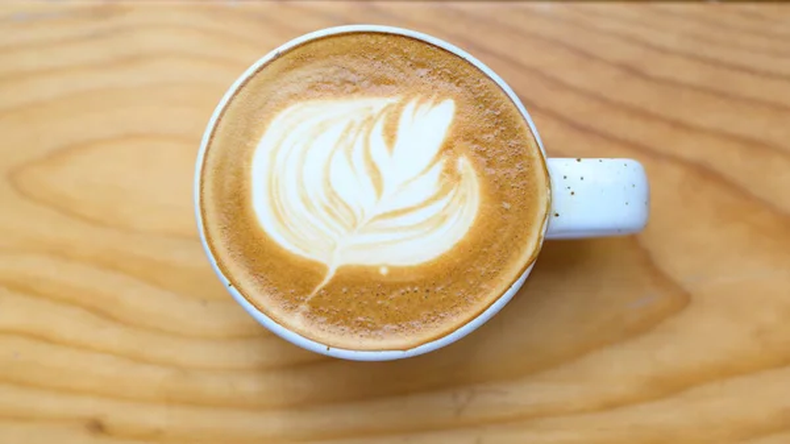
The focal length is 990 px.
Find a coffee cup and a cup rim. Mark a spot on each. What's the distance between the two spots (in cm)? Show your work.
Coffee cup: pixel (389, 191), depth ≈ 26.0 cm
Cup rim: pixel (304, 339), depth ≈ 25.2 cm
Difference in the image plane ≈ 4.4 cm
Depth difference = 26.0 − 25.2 = 0.8 cm
Total distance = √(difference in the image plane² + depth difference²) = √(4.4² + 0.8²) = 4.5 cm
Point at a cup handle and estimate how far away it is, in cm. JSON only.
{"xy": [597, 198], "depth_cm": 26.2}
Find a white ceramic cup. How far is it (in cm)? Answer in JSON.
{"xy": [566, 219], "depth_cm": 26.2}
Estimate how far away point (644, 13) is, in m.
0.310
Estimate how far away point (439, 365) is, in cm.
28.8
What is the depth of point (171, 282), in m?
0.288
